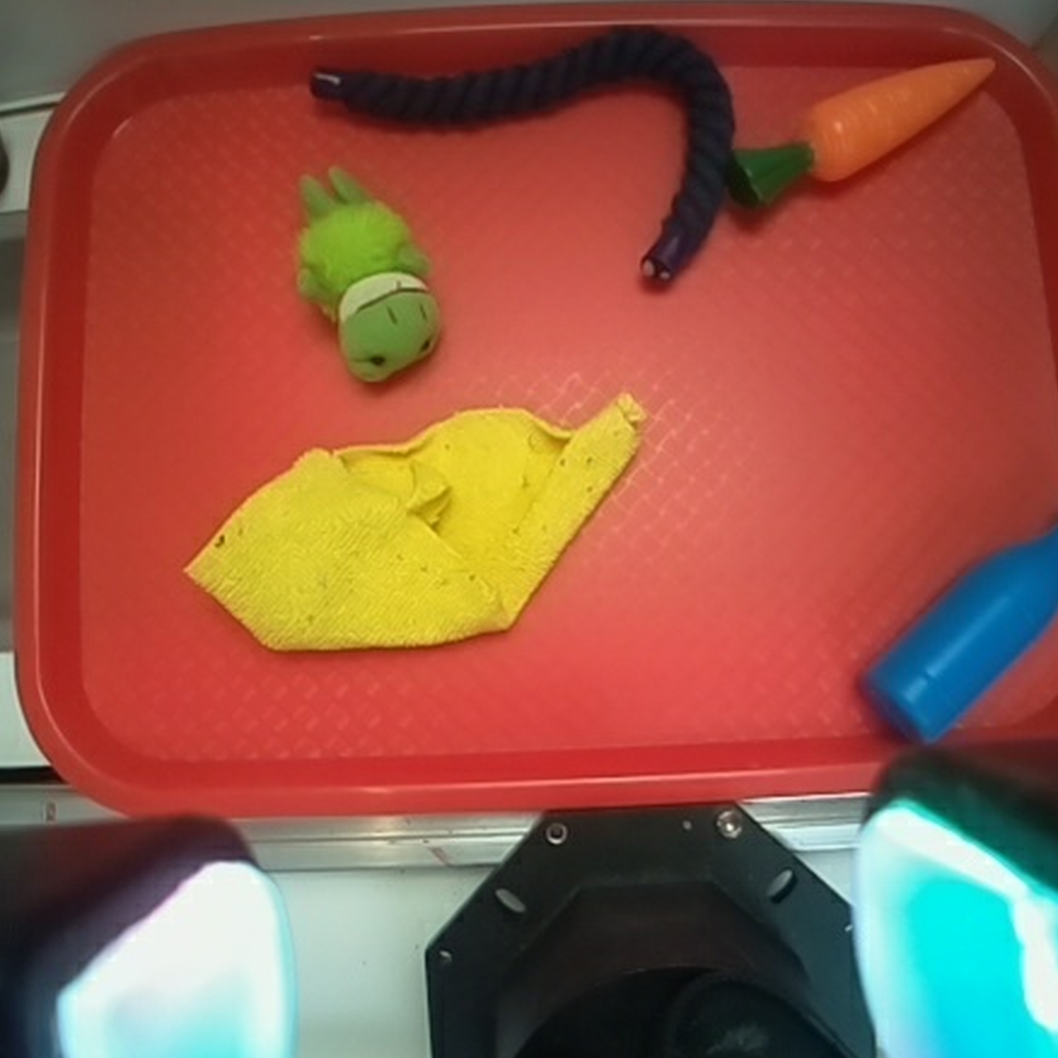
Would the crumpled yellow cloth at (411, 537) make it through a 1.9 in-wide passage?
No
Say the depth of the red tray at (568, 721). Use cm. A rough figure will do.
30
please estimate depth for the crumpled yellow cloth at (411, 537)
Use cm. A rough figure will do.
30
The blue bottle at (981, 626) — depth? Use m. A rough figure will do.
0.28
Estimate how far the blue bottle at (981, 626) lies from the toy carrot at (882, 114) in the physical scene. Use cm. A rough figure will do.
20
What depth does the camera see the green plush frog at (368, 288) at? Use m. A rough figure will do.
0.29
